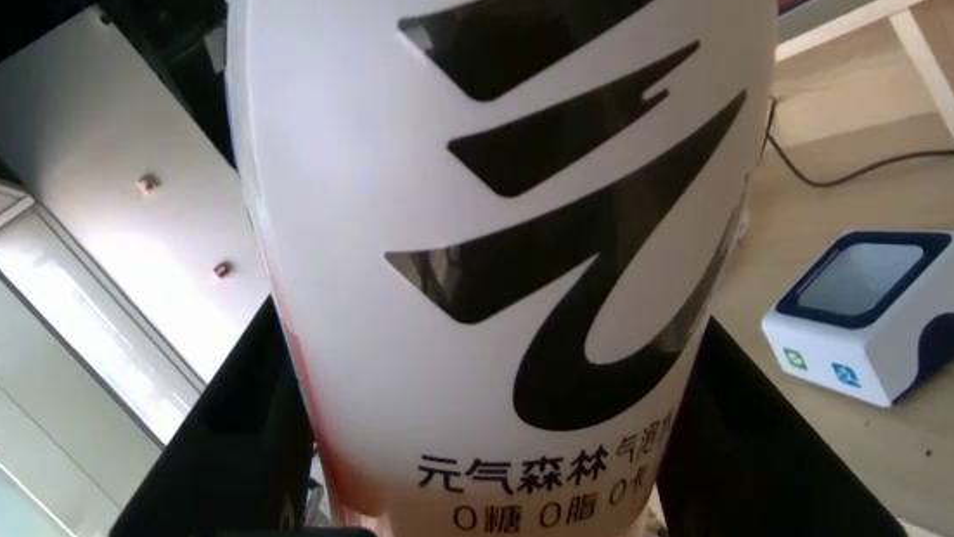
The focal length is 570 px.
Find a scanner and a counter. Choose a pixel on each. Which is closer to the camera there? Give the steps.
Scanner: pixel (873, 340), depth ≈ 33.5 cm
Counter: pixel (920, 215), depth ≈ 52.3 cm
Compare the depths: 33.5 < 52.3
Closer: scanner
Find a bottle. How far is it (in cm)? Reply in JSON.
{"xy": [485, 179], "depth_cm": 5.4}
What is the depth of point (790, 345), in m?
0.402
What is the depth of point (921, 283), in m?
0.336
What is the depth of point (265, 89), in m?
0.056
